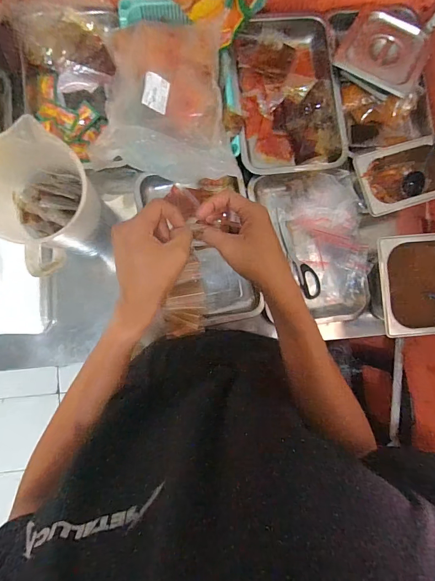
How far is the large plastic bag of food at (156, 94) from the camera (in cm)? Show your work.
Edges: (186, 24), (186, 186)
Physical size ≈ 27.6 cm
Apparent size = 186 - 24 = 162 px
Focal length ≈ 340 px
Depth = focal length × physical size / apparent size = 340 × 27.6 / 162 = 57.9 cm
